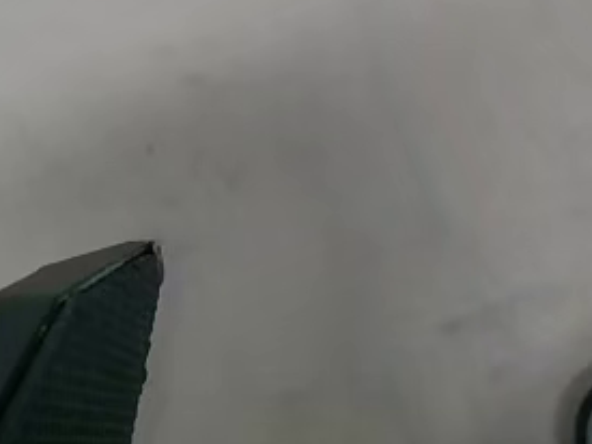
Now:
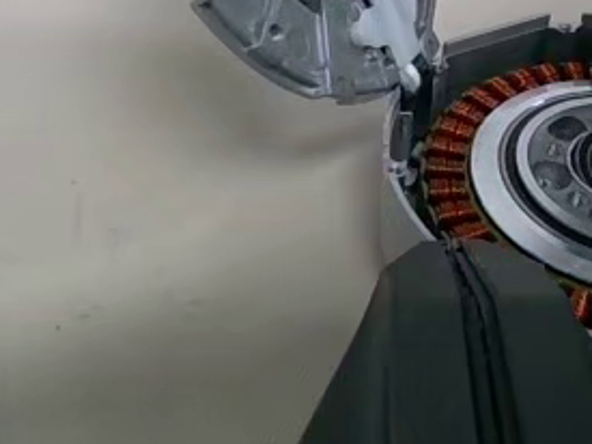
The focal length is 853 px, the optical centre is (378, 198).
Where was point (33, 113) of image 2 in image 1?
out of view
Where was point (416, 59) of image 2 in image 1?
out of view
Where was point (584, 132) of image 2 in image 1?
out of view
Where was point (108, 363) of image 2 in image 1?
out of view
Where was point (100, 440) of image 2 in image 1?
[495, 39]
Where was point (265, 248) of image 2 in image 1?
out of view
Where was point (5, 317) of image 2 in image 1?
out of view
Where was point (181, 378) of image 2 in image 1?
out of view
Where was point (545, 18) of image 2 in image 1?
out of view
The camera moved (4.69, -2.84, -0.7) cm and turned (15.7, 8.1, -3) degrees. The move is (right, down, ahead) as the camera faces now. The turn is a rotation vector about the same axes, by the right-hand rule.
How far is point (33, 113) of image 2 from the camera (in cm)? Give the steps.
Same point in image 1: out of view, so can't triangulate
Depth by eye: about 20.5 cm
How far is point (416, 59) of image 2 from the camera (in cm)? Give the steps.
Same point in image 1: out of view, so can't triangulate
Depth by eye: about 17.4 cm
